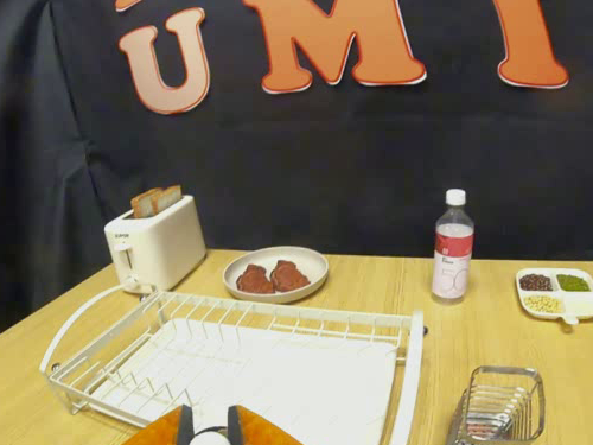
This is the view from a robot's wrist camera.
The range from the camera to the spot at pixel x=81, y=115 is 1.045 m.
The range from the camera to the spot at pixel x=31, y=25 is 0.859 m.
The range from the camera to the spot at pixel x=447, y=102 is 0.687 m.
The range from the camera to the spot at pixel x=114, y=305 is 0.652 m.
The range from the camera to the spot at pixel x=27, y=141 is 0.910 m.
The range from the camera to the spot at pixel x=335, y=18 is 0.693 m.
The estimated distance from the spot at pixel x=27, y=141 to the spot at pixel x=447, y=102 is 1.084 m.
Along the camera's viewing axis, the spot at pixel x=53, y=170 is 0.987 m out.
